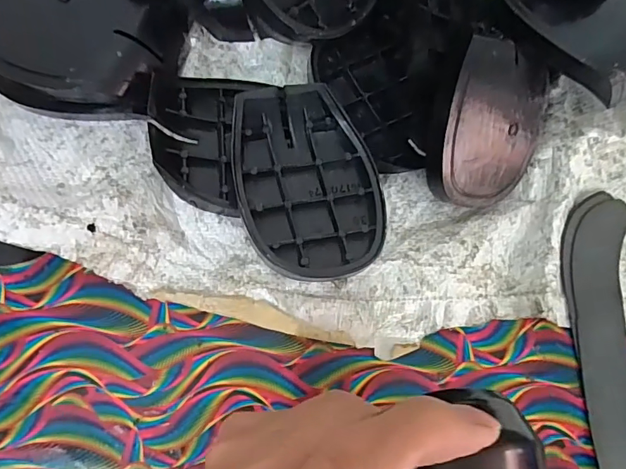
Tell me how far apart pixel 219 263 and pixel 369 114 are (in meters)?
0.152

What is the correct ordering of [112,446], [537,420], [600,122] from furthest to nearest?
[600,122] > [537,420] > [112,446]

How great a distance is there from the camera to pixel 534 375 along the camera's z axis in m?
0.305

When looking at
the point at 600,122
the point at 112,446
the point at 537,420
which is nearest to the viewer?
the point at 112,446

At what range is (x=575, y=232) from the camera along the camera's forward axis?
0.328 meters

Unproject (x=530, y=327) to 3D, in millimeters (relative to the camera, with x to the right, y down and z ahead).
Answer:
(149, 64, 311)

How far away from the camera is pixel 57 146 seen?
0.303m

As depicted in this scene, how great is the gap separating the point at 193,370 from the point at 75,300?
8.7 cm

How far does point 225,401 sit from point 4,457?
126mm

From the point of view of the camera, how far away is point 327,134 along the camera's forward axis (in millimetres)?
316

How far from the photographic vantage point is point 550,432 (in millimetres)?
295

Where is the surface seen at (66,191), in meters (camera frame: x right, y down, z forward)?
(-0.157, -0.027, 0.288)

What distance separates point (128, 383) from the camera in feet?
0.888

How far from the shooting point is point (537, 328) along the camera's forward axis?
12.32 inches

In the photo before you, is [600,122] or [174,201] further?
[600,122]

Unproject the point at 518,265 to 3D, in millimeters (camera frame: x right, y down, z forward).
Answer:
(143, 22, 318)

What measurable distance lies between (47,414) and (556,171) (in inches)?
14.46

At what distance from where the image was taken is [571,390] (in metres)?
0.304

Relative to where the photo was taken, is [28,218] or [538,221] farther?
[538,221]

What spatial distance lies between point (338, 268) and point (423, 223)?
2.95 inches

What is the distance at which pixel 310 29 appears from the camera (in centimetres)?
28.1

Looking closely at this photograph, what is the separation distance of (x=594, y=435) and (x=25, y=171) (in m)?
0.405

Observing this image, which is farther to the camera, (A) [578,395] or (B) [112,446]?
(A) [578,395]
